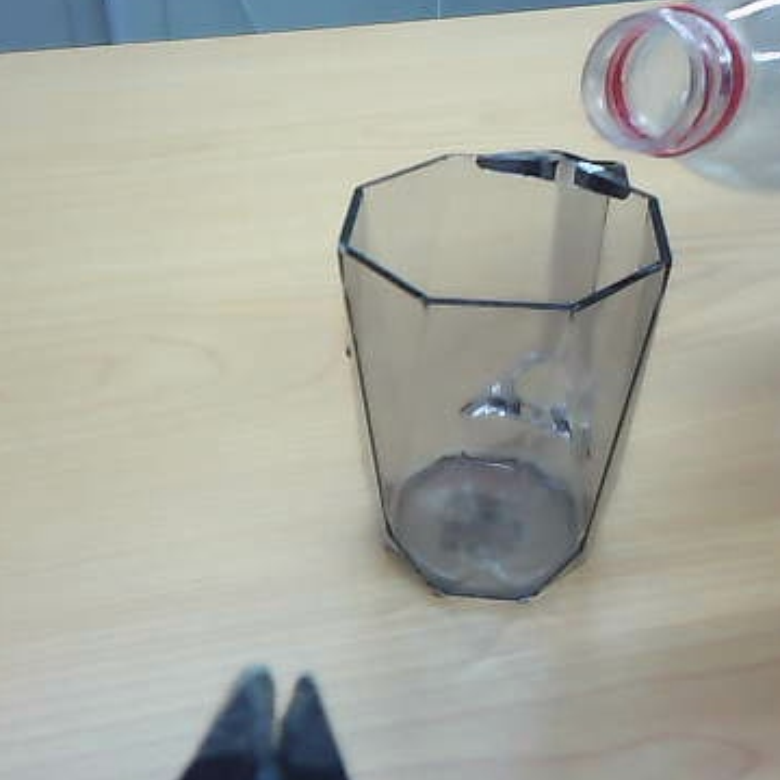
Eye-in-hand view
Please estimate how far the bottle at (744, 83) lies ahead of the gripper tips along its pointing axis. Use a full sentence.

Ignoring sideways offset, the bottle at (744, 83) is ahead of the fingertips along the gripper's axis by 15.5 centimeters.

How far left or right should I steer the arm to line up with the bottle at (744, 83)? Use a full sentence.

Laterally, the bottle at (744, 83) lies away from the gripper tips by 9.0 centimeters to the right.

